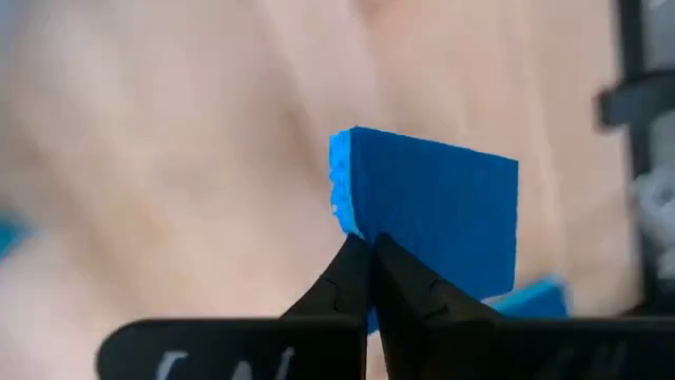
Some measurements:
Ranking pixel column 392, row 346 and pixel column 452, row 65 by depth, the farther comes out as pixel column 452, row 65.
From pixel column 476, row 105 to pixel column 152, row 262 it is 21.2 cm.
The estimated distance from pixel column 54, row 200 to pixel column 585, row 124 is 31.9 cm.
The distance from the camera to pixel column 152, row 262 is 19.5 cm.
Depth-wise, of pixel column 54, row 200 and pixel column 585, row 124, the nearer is pixel column 54, row 200.
